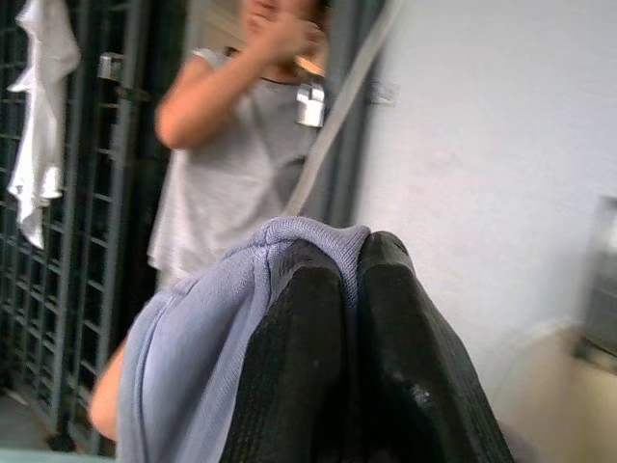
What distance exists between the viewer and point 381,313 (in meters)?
0.064

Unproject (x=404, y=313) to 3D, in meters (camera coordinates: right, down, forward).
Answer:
(0.016, 0.014, 0.063)

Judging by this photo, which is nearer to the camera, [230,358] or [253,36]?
[230,358]

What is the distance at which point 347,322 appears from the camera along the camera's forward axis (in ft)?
0.239

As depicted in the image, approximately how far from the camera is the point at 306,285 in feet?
0.233

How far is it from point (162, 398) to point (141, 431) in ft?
0.044

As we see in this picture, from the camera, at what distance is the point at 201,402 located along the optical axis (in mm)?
107

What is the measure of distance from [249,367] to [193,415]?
0.059m

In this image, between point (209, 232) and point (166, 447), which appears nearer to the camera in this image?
point (166, 447)

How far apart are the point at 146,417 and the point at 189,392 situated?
16mm

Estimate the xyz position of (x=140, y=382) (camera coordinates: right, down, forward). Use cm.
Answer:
(-4.7, 4.4, 11.0)

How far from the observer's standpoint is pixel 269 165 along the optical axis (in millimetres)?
830

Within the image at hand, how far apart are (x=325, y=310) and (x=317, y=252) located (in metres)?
0.027

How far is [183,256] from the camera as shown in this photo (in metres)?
0.832

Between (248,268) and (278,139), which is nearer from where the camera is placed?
(248,268)

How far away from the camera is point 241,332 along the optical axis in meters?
0.100

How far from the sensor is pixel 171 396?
4.17 inches

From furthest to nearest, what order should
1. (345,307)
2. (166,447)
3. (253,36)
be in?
(253,36), (166,447), (345,307)

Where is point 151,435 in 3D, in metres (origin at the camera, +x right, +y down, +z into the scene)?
(-0.044, 0.059, 0.110)

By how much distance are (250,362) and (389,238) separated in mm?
42

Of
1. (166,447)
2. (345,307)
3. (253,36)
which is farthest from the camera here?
(253,36)

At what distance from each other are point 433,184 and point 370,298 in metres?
0.671

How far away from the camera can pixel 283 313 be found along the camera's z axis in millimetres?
64
